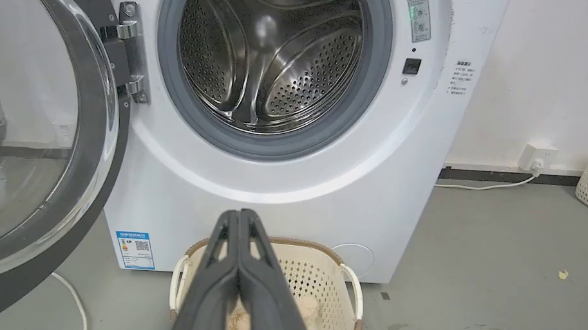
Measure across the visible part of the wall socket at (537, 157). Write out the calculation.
Physical span ≈ 10.9 cm
Opposite edges: (523, 151), (551, 164)
Span in the image = √((551 − 523)² + (164 − 151)²) = 31 px
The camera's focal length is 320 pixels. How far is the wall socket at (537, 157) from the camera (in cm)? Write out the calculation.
Depth = focal length × physical span ÷ span in the image = 320 × 10.9 ÷ 31 = 112.5 cm
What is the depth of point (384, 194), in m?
0.565
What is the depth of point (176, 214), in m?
0.612
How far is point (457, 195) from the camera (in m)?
1.072
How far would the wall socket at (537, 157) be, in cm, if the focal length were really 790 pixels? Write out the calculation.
Depth = focal length × physical span ÷ span in the image = 790 × 10.9 ÷ 31 = 277.8 cm
